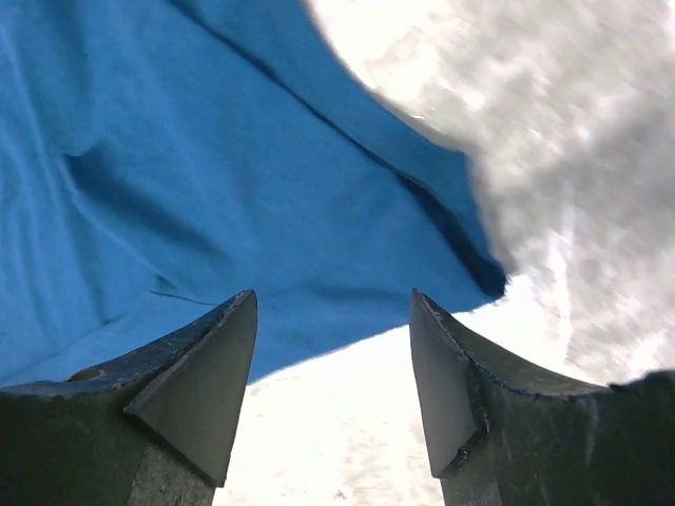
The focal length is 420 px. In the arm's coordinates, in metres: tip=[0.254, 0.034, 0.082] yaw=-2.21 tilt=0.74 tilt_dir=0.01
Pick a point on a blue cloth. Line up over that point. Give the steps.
Blue cloth: pixel (195, 157)
Spot straight below the gripper: (406, 249)
Offset right in the picture: about -0.135 m
Offset up in the picture: about 0.041 m
Picture right, in the arm's axes = (cos(yaw), sin(yaw)) = (cos(-2.21), sin(-2.21)) = (-0.597, -0.803)
Picture up, in the arm's axes = (-sin(yaw), cos(yaw)) = (0.803, -0.597)
Move = offset right * picture right + offset up * picture up = -0.135 * (-0.597, -0.803) + 0.041 * (0.803, -0.597) = (0.114, 0.084) m
Target = tip + move = (0.254, 0.034) + (0.114, 0.084) = (0.368, 0.118) m
Length of the move = sqrt(0.114^2 + 0.084^2) = 0.142 m
Lined up before moving (within 0.02 m)? 0.142 >= 0.02, so no
